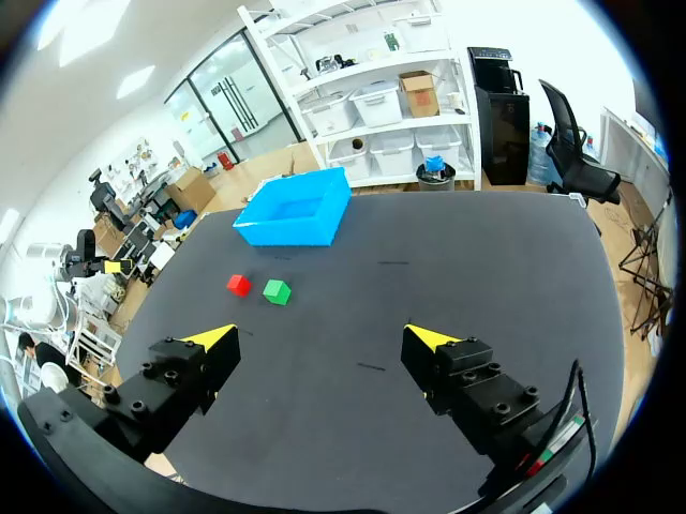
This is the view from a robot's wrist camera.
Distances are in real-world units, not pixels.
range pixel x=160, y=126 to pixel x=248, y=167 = 247 centimetres.
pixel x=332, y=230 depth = 42 centimetres.
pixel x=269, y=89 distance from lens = 281 centimetres.
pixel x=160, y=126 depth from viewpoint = 316 centimetres.
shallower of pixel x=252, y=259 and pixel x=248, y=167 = Pixel x=252, y=259.
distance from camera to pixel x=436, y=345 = 8 centimetres.
